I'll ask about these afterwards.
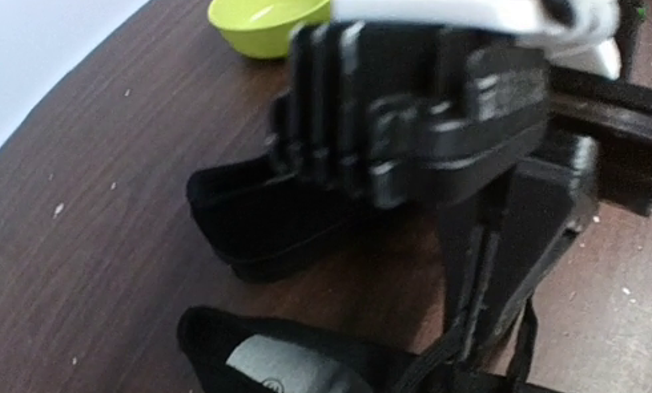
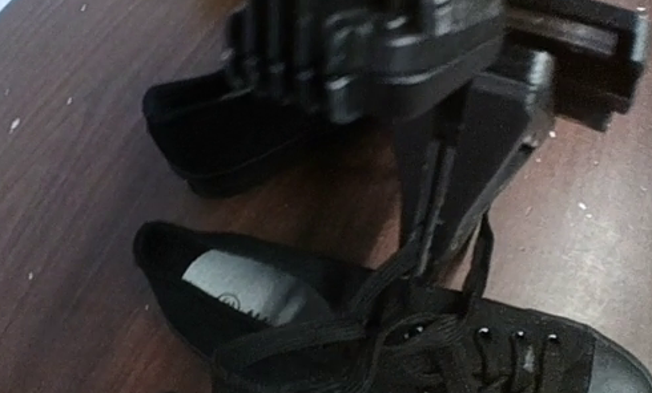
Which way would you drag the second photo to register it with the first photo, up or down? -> down
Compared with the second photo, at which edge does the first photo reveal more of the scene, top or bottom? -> top
